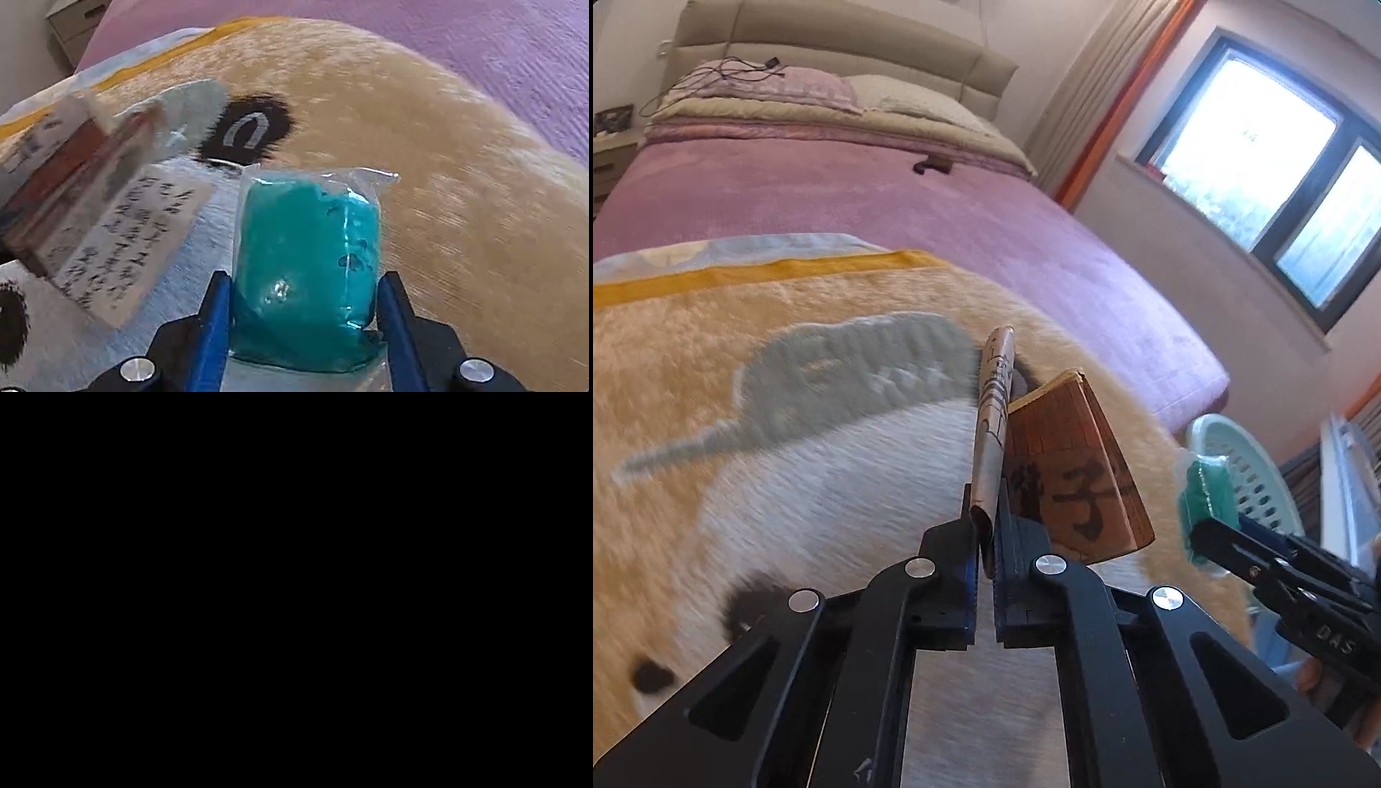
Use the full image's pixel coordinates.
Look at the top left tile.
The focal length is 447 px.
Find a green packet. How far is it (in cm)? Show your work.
Position in the image: (307, 274)
Edges: (232, 261), (379, 274)
Size in the image = sqrt((379 - 232)**2 + (274 - 261)**2) = 148 px
Real size ~ 4.1 cm
Depth = focal length * real size / size in the image = 447 * 4.1 / 148 = 12.4 cm
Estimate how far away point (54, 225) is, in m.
0.142
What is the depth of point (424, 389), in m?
0.078
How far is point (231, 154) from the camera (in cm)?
23.3
